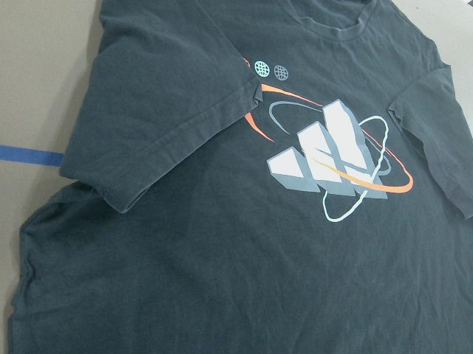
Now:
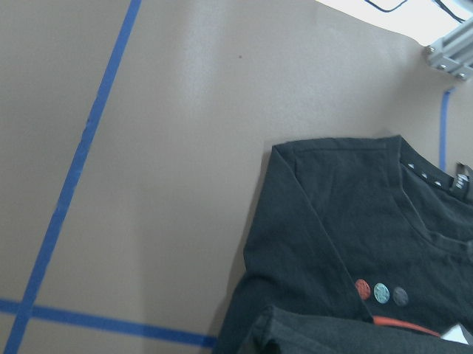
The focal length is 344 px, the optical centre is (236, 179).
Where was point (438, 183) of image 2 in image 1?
out of view
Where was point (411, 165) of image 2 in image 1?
out of view
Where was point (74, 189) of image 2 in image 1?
out of view
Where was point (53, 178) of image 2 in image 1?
out of view
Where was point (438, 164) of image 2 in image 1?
out of view
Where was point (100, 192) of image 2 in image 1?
out of view
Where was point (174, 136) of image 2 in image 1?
out of view
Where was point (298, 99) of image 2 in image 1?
out of view
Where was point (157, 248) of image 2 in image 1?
out of view
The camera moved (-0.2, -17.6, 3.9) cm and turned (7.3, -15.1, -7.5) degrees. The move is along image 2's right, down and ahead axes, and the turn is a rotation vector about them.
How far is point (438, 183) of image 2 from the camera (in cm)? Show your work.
In image 1: out of view, so can't triangulate
Estimated depth ≈ 35.9 cm
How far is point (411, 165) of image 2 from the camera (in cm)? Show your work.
In image 1: out of view, so can't triangulate
Estimated depth ≈ 35.4 cm
